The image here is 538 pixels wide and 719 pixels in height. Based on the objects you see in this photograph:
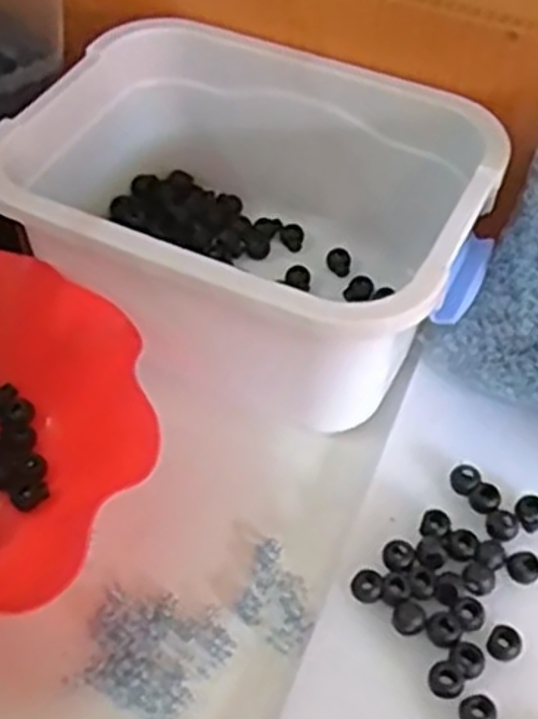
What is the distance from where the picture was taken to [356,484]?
490 millimetres

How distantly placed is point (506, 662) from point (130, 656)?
171mm

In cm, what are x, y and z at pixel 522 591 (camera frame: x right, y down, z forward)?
(12.0, 11.0, 44.3)

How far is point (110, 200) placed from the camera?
1.959 feet

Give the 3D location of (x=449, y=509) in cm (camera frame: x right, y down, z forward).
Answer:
(9.0, 7.5, 46.8)

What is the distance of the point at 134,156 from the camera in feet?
1.964

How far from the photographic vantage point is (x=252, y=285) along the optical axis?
1.391 feet

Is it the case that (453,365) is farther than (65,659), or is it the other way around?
(453,365)

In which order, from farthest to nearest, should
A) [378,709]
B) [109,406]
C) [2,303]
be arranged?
[2,303], [109,406], [378,709]

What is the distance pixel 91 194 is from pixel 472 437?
0.911ft

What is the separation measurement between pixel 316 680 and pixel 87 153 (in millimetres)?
331

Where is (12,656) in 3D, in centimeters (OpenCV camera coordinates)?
(-11.8, 13.6, 42.4)

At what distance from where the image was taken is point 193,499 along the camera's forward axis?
1.629 ft

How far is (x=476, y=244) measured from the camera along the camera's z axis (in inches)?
19.67

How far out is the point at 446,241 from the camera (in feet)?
1.477

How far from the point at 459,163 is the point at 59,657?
328mm

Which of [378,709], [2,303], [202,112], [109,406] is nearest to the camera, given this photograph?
[378,709]

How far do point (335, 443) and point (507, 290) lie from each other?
12.3cm

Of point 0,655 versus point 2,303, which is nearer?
point 0,655

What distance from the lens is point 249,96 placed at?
22.21 inches

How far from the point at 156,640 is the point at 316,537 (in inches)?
3.75

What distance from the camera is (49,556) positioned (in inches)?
18.16

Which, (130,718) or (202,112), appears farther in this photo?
(202,112)
